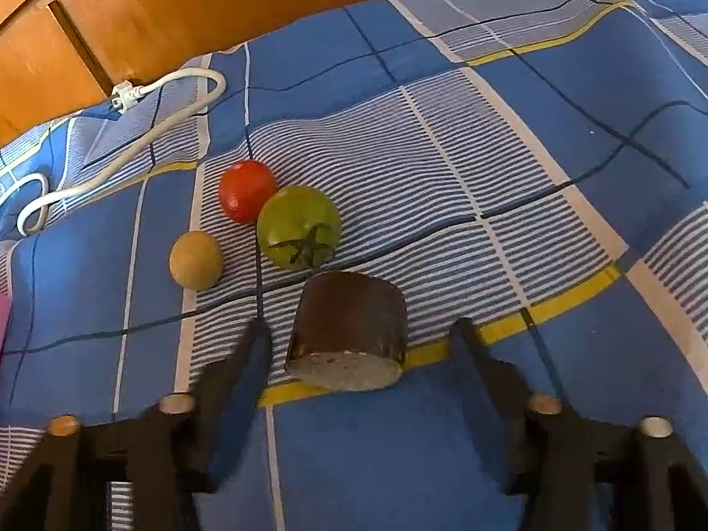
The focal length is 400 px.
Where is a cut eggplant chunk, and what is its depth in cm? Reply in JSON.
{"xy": [351, 318], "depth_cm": 10.7}
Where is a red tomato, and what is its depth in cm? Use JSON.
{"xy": [246, 185], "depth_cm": 17.9}
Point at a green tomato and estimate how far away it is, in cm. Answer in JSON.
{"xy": [300, 226], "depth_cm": 14.5}
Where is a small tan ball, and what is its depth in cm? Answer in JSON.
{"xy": [195, 262], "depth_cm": 16.2}
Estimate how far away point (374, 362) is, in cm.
10.5
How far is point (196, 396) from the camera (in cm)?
7.7
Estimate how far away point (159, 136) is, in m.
0.26
